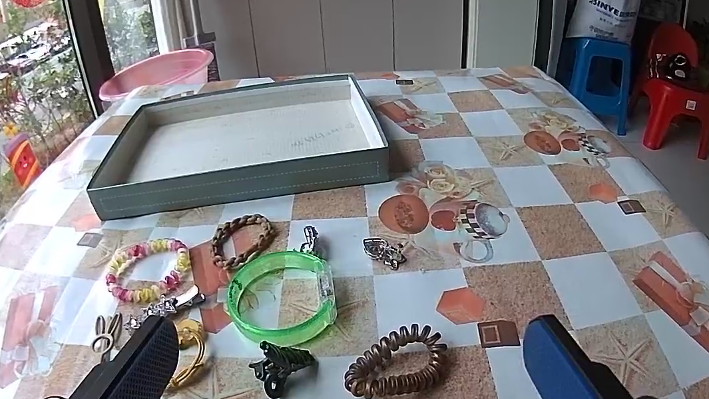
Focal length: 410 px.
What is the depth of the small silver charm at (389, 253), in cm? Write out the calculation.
Real size ~ 3.6 cm
Edge pixels: (363, 239), (405, 262)
Size in the image = sqrt((405 - 363)**2 + (262 - 239)**2) = 48 px
Depth = focal length * real size / size in the image = 410 * 3.6 / 48 = 30.8 cm
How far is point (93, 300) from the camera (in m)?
0.269
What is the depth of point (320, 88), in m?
0.527
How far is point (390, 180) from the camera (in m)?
0.381
